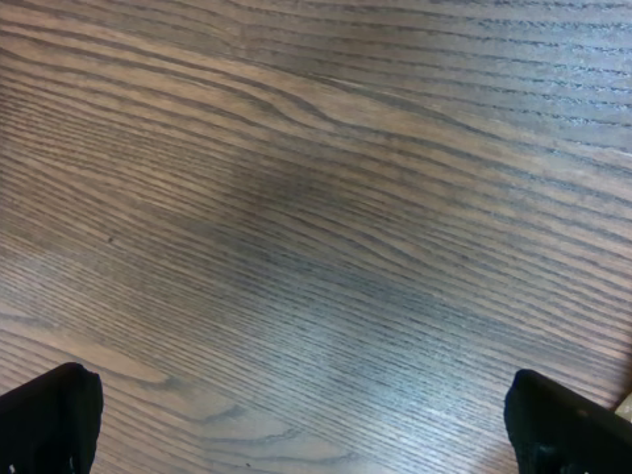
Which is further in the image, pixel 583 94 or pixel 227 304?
pixel 227 304

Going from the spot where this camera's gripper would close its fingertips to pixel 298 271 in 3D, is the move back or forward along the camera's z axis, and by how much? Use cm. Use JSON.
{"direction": "forward", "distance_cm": 9.6}

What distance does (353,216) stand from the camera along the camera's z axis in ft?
0.583

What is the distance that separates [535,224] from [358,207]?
6.6cm

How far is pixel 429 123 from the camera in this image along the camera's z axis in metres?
0.161

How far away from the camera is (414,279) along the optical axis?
0.585ft

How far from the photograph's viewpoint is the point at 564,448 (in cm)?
7.8

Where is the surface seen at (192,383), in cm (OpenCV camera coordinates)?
(-6.5, 7.8, 22.4)

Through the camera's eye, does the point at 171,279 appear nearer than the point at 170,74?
No

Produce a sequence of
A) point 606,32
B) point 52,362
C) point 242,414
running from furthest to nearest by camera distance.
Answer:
point 52,362, point 242,414, point 606,32

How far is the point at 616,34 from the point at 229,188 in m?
0.150

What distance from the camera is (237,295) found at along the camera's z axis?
202 millimetres

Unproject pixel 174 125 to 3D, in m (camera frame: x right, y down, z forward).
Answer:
(-0.063, -0.049, 0.187)

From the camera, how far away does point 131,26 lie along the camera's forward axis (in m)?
0.180

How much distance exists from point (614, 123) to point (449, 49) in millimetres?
60

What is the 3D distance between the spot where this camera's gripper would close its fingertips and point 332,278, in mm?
95

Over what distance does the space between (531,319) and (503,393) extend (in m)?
0.036

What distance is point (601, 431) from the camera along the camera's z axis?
0.069 metres

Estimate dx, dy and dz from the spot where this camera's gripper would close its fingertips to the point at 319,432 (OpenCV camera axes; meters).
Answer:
(0.006, 0.063, 0.116)

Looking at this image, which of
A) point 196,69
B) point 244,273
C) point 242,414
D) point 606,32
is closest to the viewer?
point 606,32

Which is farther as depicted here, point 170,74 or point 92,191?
point 92,191

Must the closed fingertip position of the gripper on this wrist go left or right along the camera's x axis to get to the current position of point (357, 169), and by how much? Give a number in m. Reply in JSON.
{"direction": "right", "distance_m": 0.021}

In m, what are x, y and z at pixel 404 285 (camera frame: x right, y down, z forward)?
(0.037, 0.020, 0.180)

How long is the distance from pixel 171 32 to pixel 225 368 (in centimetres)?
15.8

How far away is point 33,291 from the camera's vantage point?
0.236 metres

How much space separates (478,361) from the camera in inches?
7.12
